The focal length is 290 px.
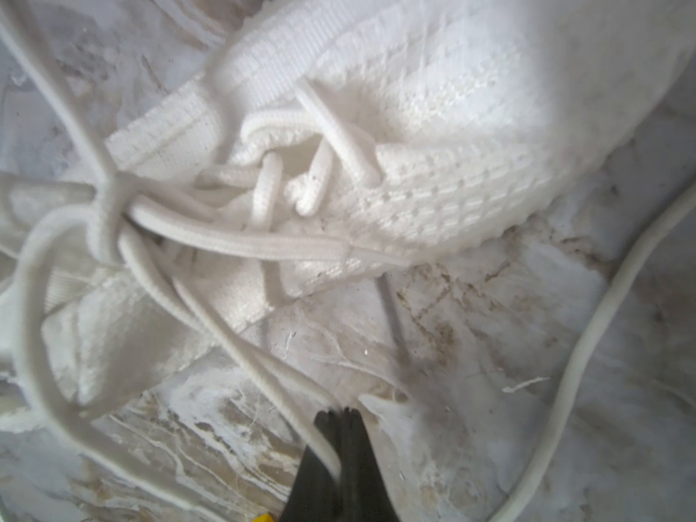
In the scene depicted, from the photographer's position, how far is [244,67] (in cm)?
7.9

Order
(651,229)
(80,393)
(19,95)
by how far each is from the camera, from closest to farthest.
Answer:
(80,393) → (651,229) → (19,95)

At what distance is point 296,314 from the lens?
5.01 inches

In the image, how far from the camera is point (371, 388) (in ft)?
0.42

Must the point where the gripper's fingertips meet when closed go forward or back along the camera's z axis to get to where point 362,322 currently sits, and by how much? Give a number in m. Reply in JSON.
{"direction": "forward", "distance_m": 0.029}

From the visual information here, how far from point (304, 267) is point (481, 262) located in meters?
0.07

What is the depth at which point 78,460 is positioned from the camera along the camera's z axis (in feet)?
0.53

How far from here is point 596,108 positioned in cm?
7.2

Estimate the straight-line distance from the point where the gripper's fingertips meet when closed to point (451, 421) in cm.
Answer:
5.8

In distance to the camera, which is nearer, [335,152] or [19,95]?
[335,152]

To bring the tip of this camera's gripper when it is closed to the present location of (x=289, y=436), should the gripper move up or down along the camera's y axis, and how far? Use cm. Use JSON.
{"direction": "down", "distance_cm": 2.8}

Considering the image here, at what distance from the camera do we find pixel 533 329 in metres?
0.12

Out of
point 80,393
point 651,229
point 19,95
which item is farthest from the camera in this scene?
point 19,95

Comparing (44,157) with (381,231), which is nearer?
(381,231)

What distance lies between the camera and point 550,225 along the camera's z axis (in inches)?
4.27

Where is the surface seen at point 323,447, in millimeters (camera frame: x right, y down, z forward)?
(-6, 43, 72)

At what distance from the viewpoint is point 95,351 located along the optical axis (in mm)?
73

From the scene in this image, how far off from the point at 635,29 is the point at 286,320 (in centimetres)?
13.3

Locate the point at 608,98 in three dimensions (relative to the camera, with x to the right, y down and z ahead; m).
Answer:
(0.062, -0.036, 0.072)

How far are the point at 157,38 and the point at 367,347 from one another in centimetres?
14.5

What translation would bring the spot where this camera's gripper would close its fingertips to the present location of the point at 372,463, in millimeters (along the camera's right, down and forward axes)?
(8, -4, -24)

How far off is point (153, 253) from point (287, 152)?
0.04 m

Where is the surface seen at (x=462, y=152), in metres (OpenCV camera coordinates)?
(0.027, -0.024, 0.071)

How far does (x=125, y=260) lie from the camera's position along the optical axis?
0.207 ft

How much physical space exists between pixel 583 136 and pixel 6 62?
222 mm

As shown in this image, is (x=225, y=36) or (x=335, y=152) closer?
(x=335, y=152)

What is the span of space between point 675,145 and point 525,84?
0.07m
